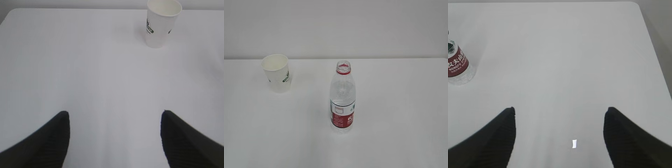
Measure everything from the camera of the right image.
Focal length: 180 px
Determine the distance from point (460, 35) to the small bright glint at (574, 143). 45.6 cm
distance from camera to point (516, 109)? 38.0 cm
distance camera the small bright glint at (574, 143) 33.5 cm
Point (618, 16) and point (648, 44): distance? 13.9 cm
